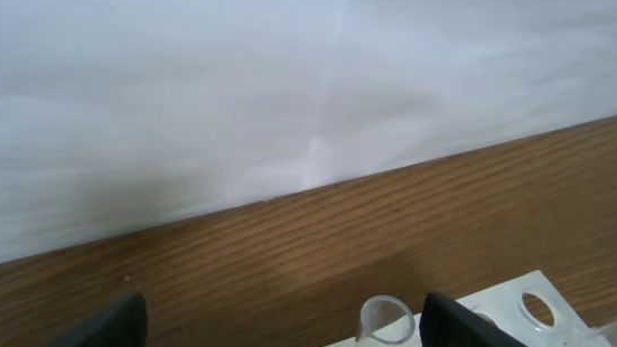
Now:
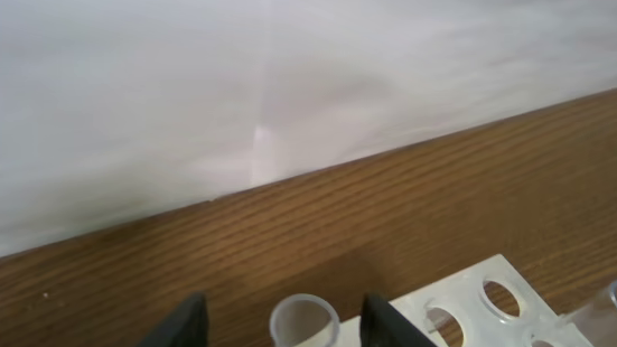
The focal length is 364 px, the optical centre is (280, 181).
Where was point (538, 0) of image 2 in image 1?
[589, 21]
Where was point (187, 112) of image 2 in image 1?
[254, 123]
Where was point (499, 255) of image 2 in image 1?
[538, 271]
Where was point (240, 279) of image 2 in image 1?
[292, 274]
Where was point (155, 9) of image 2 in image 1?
[239, 38]
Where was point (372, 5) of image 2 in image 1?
[427, 30]
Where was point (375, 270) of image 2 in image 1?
[415, 273]
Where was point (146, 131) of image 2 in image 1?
[217, 139]
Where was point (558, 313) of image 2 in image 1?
[589, 326]
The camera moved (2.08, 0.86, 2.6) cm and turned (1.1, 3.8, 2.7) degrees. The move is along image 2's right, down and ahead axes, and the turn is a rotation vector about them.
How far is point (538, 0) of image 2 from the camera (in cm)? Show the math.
In image 1: (589, 21)
Lens distortion: small
Corrected for the turn = (589, 21) rotated by (-1.1, -3.8, -2.7) degrees = (540, 24)
Disparity in y = 24 - 0 = 24 px
Pixels from centre = 24 - 181 = -157 px
Depth = (focal length · move down - pixels from centre · move ahead) / disparity = (364 · 0.86 - (-157) · 2.6) / 24 = (313.04 - (-408.2)) / 24 = 721.24 / 24 = 30.1 cm
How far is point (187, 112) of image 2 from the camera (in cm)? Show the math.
In image 1: (254, 123)
Lens distortion: small
Corrected for the turn = (254, 123) rotated by (-1.1, -3.8, -2.7) degrees = (227, 132)
Disparity in x = 227 - 187 = 40 px
Pixels from centre = 227 - 280 = -53 px
Depth = (focal length · move right - pixels from centre · move ahead) / disparity = (364 · 2.08 - (-53) · 2.6) / 40 = (757.12 - (-137.8)) / 40 = 894.92 / 40 = 22.4 cm
